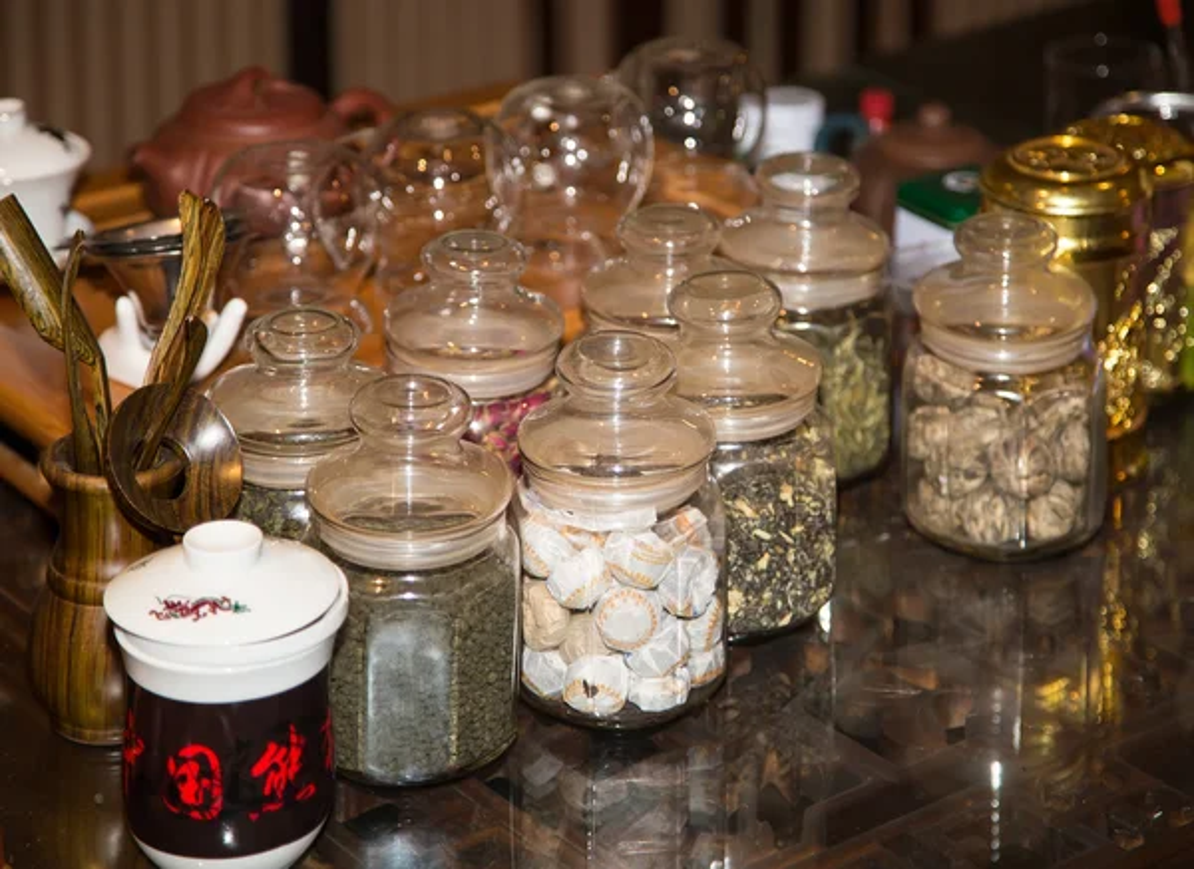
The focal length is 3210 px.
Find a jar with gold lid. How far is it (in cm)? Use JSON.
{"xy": [1091, 247], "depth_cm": 155.6}
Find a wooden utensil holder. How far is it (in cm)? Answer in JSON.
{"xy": [80, 605], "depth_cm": 133.2}
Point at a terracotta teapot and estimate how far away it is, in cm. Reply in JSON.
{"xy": [241, 128], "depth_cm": 170.8}
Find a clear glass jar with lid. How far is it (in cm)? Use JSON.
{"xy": [418, 589], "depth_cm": 129.4}
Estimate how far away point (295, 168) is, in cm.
165.0
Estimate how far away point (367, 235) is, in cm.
167.2
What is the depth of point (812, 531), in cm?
142.1
